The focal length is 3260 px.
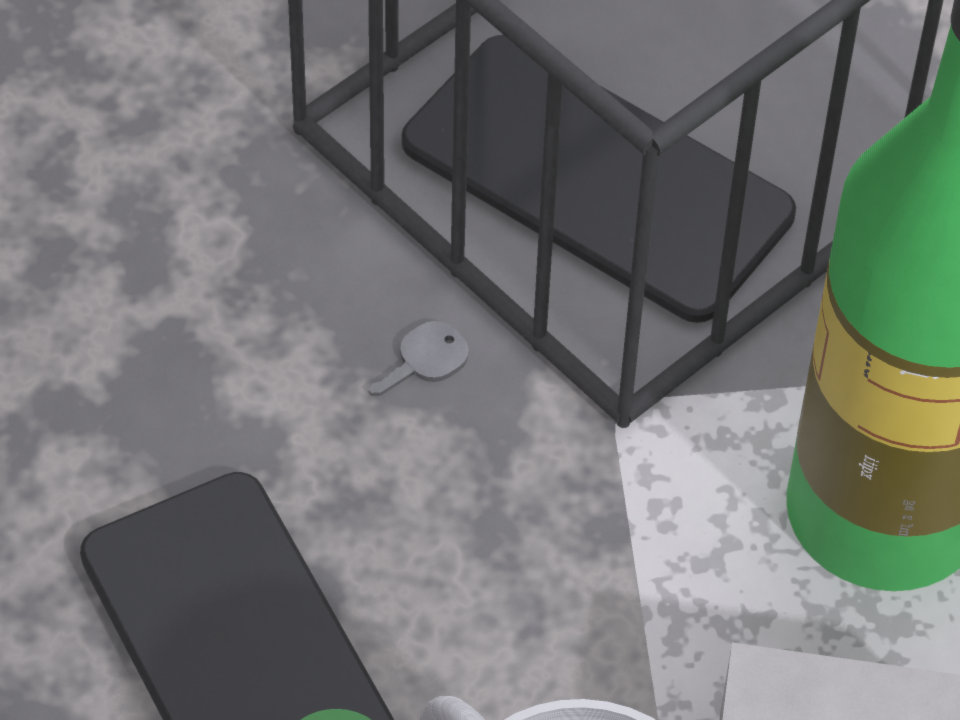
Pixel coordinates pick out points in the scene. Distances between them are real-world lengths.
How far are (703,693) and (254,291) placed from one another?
0.247 m

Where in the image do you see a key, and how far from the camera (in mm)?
[427, 356], 1270 mm

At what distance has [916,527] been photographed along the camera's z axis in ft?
3.872

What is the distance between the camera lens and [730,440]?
4.116 ft

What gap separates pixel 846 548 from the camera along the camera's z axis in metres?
1.203

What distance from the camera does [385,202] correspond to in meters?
1.305

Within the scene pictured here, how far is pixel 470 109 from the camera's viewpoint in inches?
52.46

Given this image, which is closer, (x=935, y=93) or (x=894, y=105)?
(x=935, y=93)

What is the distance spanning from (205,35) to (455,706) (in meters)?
0.392

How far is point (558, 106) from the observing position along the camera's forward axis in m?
1.149

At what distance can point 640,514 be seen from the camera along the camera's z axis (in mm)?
1235

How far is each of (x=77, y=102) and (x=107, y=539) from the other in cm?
21.6

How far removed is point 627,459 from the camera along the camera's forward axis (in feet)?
4.097

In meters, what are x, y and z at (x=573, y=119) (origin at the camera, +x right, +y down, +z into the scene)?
(0.038, -0.098, 1.331)

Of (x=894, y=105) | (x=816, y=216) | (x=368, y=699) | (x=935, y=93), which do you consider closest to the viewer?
(x=935, y=93)

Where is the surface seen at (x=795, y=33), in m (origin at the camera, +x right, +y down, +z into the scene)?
(0.110, -0.114, 1.138)

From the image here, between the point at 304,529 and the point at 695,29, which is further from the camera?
the point at 695,29

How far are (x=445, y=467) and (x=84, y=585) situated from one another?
0.474ft
